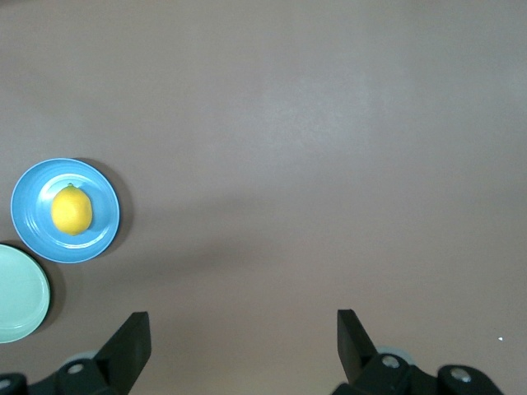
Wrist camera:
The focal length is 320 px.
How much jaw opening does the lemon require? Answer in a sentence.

The span of the lemon from edge to edge is 2.9 inches.

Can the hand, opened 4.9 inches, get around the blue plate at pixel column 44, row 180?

no

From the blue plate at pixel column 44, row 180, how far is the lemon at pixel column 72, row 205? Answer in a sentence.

In the real scene, the blue plate at pixel column 44, row 180 and the lemon at pixel column 72, row 205 are separated by 3.8 inches, point to point.

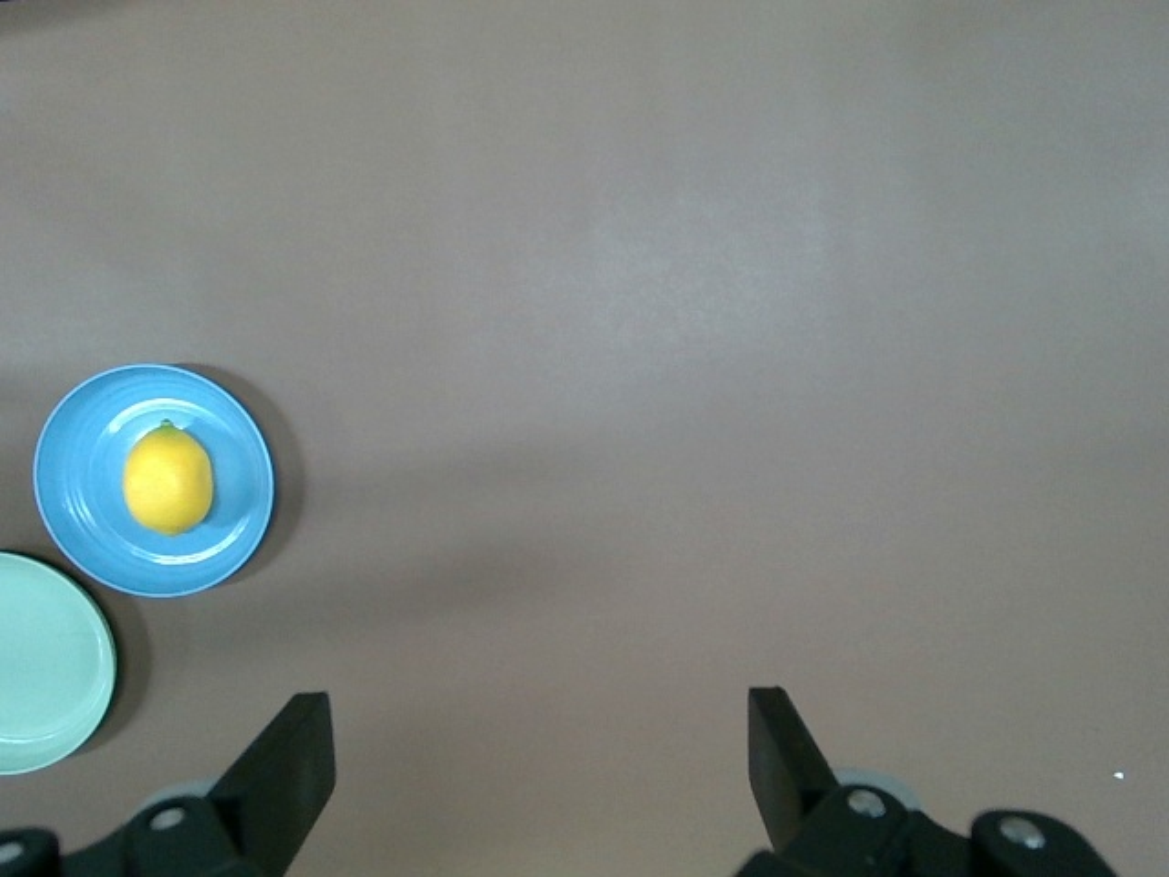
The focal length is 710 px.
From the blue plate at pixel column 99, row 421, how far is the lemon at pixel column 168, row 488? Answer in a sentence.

In the real scene, the blue plate at pixel column 99, row 421 and the lemon at pixel column 168, row 488 are separated by 4.2 inches, point to point.

